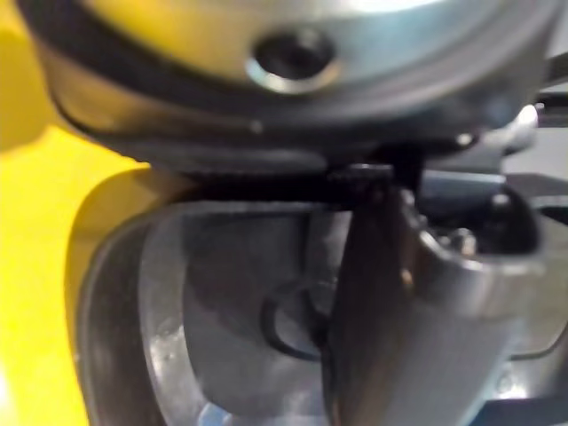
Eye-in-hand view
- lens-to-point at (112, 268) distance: 0.077 m
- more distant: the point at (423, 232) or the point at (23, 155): the point at (23, 155)
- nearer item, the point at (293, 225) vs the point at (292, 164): the point at (292, 164)
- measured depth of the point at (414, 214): 0.042 m
